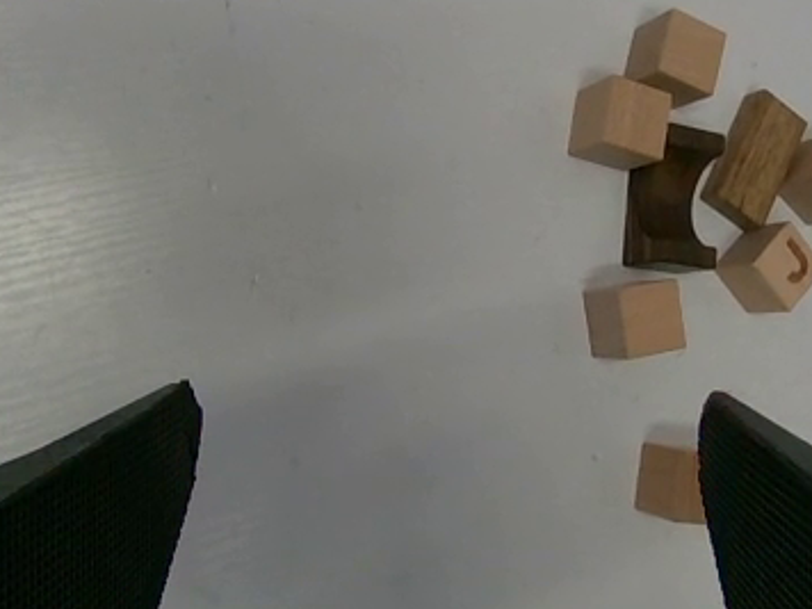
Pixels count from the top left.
- Would a sideways shift to the camera's right take the gripper away from or toward the light brown block at (676, 53)?
1: away from 2: toward
- 2
- Would the light brown block at (676, 53) survive a crop that discards everything to the left of the gripper?
1: no 2: yes
- 2
